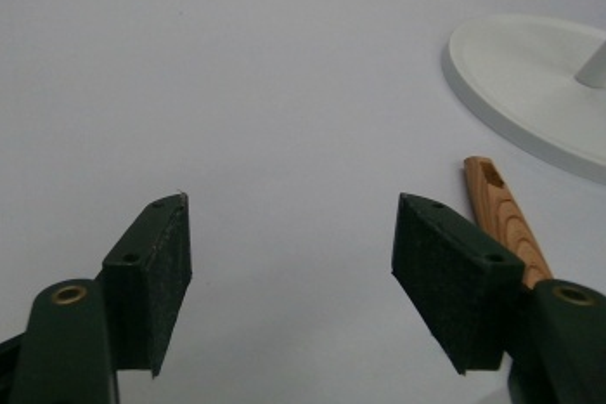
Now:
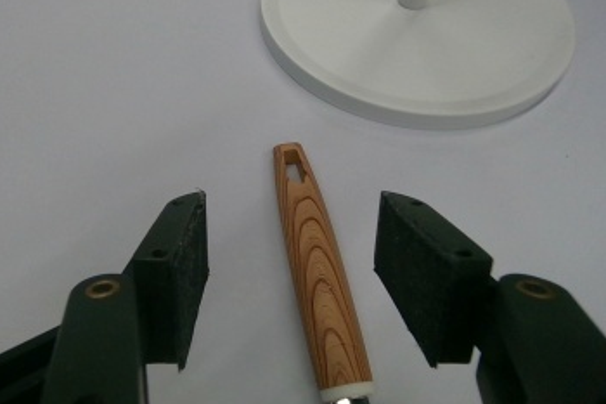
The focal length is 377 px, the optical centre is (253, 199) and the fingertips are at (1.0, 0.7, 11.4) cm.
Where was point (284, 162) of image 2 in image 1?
[481, 170]
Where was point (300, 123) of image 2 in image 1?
[484, 149]
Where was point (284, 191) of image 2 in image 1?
[484, 191]
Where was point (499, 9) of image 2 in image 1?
out of view
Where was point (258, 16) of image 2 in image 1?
[442, 62]
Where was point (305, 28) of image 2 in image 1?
[489, 78]
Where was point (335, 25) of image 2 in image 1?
[516, 82]
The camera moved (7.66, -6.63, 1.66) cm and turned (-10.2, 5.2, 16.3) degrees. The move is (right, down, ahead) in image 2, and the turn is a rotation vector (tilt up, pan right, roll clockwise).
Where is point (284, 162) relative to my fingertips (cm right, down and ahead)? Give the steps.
Same point in image 1: (481, 170)
Lens distortion: small
Corrected for the turn = (481, 170) rotated by (10.2, -5.2, -16.3) degrees = (419, 46)
Shift in x = 419 − 284 = 135 px
Pixels from centre = 419 − 253 = 166 px
Depth = (focal length × move right − pixels from centre × move ahead) / shift = (377 × 7.66 − 166 × 1.66) / 135 = (2887.82 − 275.56) / 135 = 2612.26 / 135 = 19.4 cm
Right of the camera = (x − centre x) × depth / focal length = (284 − 253) × 19.4 / 377 = 1.6 cm
Down from the camera = (y − centre y) × depth / focal length = (162 − 199) × 19.4 / 377 = -1.9 cm
Offset = (right, down, depth) − fingertips = (1.6, -1.9, 19.4) − (1.0, 0.7, 11.4) = (0.6, -2.6, 8.0) cm
Between the fingers? no
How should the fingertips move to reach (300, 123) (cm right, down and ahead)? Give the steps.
Same point in image 1: (484, 149)
Lens distortion: small
Corrected for the turn = (484, 149) rotated by (10.2, -5.2, -16.3) degrees = (418, 24)
Shift in x = 418 − 300 = 118 px
Pixels from centre = 418 − 253 = 165 px
Depth = (focal length × move right − pixels from centre × move ahead) / shift = (377 × 7.66 − 165 × 1.66) / 118 = (2887.82 − 273.9) / 118 = 2613.92 / 118 = 22.2 cm
Right of the camera = (x − centre x) × depth / focal length = (300 − 253) × 22.2 / 377 = 2.8 cm
Down from the camera = (y − centre y) × depth / focal length = (123 − 199) × 22.2 / 377 = -4.5 cm
Offset = (right, down, depth) − fingertips = (2.8, -4.5, 22.2) − (1.0, 0.7, 11.4) = (1.8, -5.2, 10.8) cm
Between the fingers? no
